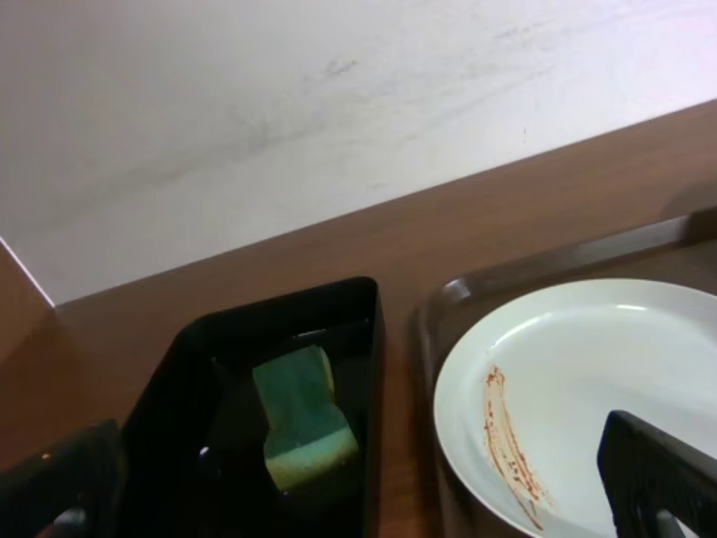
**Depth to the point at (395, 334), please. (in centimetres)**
around 38.7 cm

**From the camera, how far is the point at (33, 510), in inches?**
around 2.8 in

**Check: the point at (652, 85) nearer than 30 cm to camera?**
no

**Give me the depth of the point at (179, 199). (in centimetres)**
around 63.0 cm

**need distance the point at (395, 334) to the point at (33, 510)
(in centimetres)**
around 32.7 cm

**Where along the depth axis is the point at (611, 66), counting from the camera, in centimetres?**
around 53.4 cm

